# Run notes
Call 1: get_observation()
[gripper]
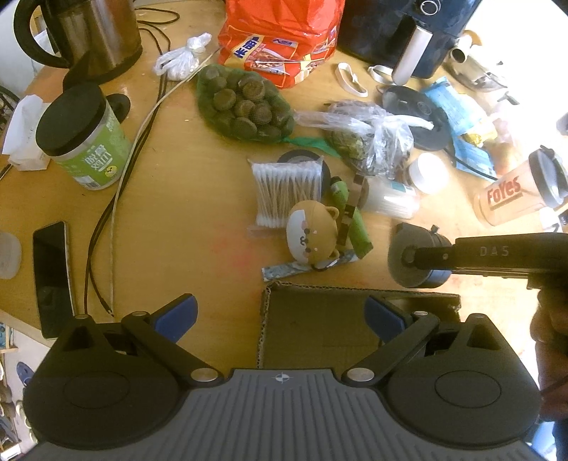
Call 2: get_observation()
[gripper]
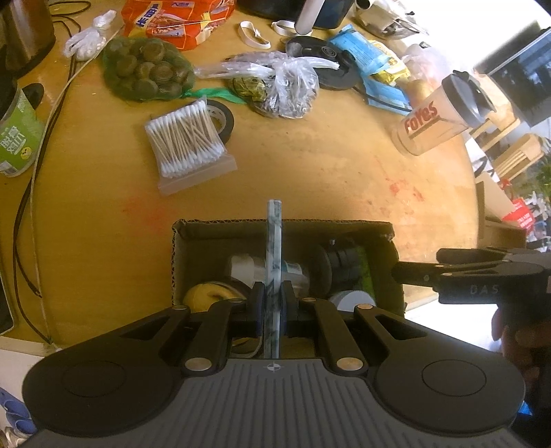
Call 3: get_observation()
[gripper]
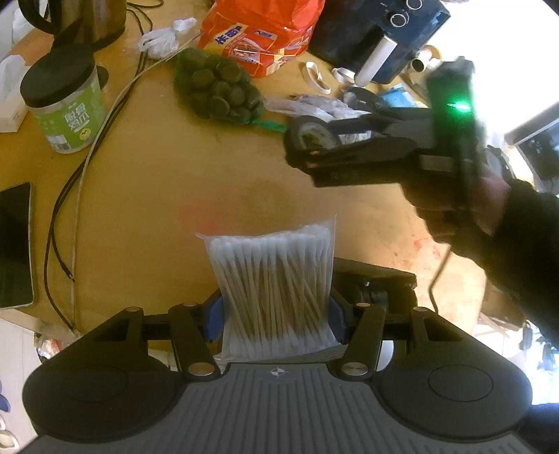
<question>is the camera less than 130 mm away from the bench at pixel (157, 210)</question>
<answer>No.</answer>
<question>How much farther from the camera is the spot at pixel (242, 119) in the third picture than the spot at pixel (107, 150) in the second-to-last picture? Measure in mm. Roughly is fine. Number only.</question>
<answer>77</answer>
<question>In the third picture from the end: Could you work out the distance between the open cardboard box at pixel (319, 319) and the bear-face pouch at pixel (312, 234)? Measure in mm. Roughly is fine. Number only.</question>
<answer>105</answer>
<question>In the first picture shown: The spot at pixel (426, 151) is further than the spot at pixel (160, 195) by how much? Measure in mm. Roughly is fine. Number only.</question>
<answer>84</answer>
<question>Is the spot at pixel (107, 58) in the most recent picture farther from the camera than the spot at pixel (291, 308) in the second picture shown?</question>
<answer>Yes.</answer>
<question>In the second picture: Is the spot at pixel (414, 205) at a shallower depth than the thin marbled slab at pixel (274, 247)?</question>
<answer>No.</answer>
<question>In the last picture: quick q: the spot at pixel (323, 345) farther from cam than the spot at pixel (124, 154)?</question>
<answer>No.</answer>
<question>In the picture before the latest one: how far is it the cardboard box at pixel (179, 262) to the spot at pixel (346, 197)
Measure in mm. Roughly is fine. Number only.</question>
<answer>248</answer>
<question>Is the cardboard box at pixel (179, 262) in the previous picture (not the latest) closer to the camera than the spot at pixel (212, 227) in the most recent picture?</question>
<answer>Yes.</answer>
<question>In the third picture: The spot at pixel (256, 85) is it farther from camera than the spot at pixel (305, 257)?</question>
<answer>Yes.</answer>
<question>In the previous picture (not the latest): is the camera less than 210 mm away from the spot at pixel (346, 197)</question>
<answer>No.</answer>
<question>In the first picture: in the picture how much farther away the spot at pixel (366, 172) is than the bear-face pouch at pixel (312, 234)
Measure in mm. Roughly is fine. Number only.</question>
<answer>80</answer>
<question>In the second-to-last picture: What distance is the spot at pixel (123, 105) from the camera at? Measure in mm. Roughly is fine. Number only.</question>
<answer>282</answer>
